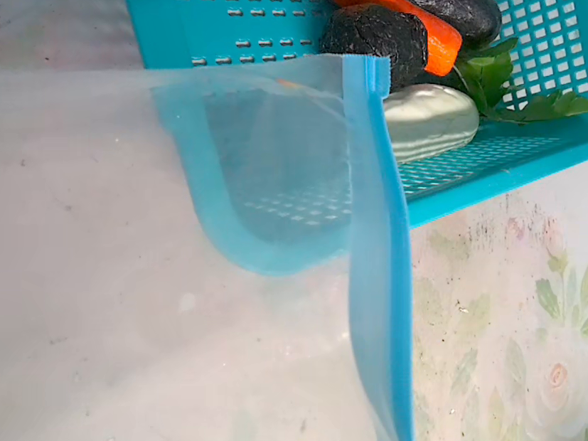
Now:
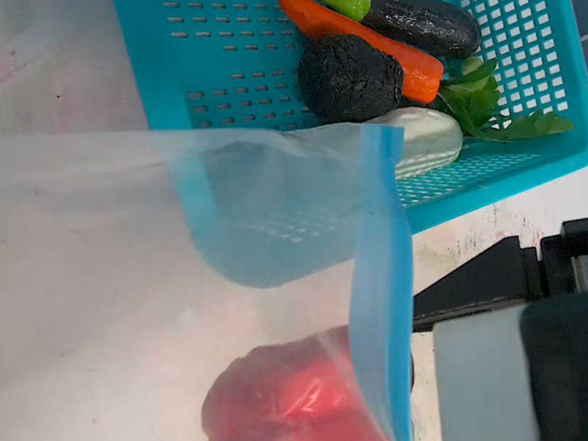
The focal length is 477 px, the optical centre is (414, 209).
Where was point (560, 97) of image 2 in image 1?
[581, 77]
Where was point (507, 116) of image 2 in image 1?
[523, 97]
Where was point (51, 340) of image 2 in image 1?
[40, 326]
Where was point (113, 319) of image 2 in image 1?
[108, 304]
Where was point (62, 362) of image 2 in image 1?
[52, 350]
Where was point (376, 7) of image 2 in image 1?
out of view
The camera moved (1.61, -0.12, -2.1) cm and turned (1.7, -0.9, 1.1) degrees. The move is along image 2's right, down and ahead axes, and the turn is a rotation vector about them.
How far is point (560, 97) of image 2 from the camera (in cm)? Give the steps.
Same point in image 1: (581, 77)
Lens distortion: small, but non-square pixels can throw off triangulation
Depth by eye: about 42.8 cm
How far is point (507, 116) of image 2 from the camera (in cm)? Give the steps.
Same point in image 1: (523, 97)
Lens distortion: small, but non-square pixels can throw off triangulation
Depth by eye: about 45.9 cm
